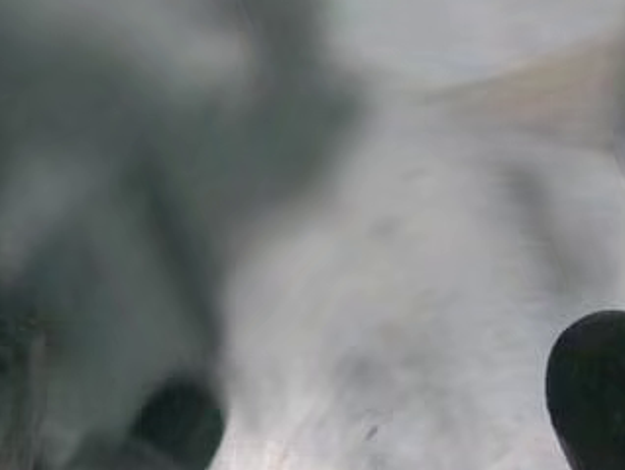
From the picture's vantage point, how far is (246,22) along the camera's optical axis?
68.1cm

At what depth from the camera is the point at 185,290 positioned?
644mm

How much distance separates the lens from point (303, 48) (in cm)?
68.1

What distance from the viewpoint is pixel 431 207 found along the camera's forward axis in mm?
672

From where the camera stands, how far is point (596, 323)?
10.1 centimetres

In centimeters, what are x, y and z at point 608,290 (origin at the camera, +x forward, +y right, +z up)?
(67.8, 24.2, -4.7)

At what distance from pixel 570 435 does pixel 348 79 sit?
603 millimetres

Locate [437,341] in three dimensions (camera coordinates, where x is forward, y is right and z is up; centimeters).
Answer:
(65.7, 10.1, -8.8)

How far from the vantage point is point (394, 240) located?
66.6 centimetres

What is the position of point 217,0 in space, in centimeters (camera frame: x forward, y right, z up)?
(68.2, -8.2, 19.5)

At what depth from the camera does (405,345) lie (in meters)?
0.654

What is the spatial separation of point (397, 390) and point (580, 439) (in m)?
0.563

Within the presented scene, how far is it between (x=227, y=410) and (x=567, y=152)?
354 millimetres

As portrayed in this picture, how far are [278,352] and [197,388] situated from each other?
0.235 feet

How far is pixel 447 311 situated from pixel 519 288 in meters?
0.064

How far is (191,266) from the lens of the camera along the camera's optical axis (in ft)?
2.124

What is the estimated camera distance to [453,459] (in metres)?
0.644

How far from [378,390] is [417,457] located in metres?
0.063
